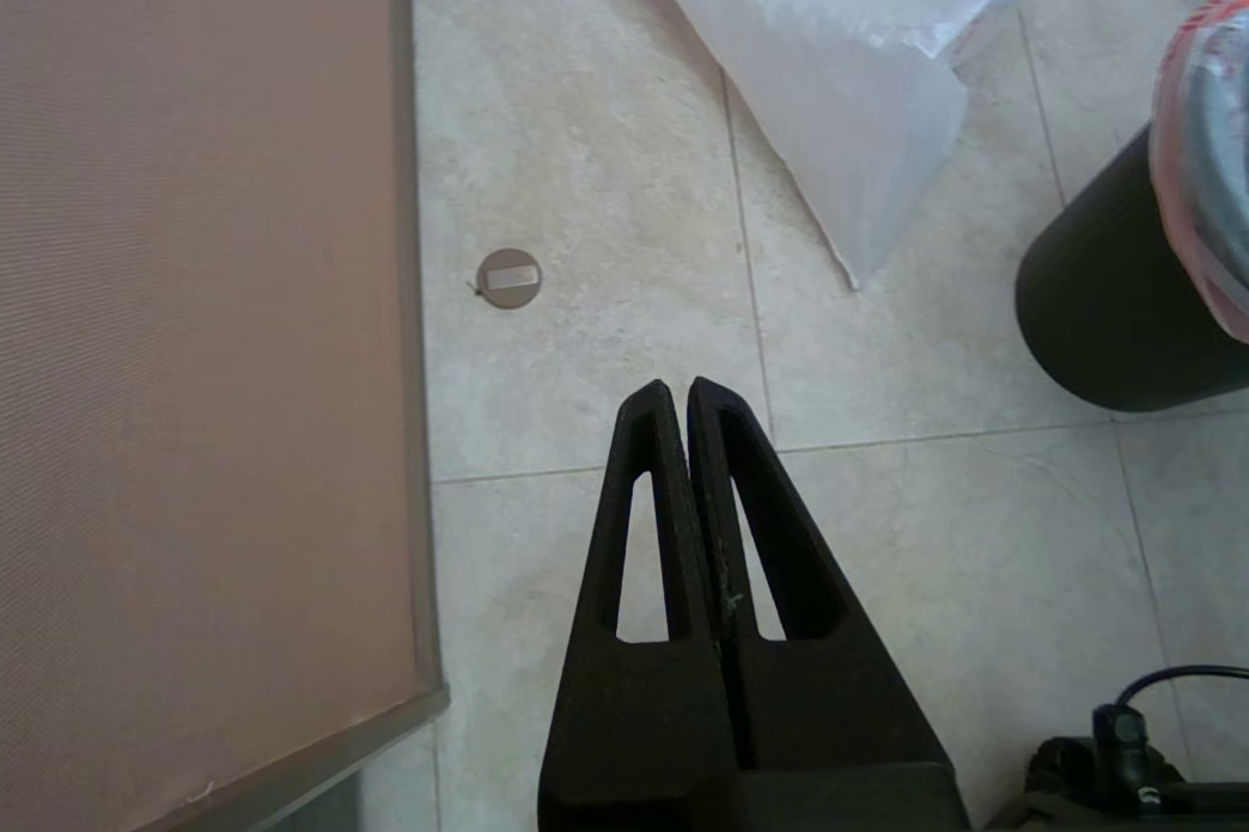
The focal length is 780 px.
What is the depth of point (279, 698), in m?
0.387
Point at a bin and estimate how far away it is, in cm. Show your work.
Position in the image: (1120, 323)
Opposite edges: (1064, 208), (1199, 400)
Apparent span = √((1199 - 1064)² + (400 - 208)²) = 235 px
Real span ≈ 19.0 cm
Distance = focal length · real span / apparent span = 780 · 19.0 / 235 = 63.1 cm
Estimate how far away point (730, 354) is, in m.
0.694
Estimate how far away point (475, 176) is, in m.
0.728
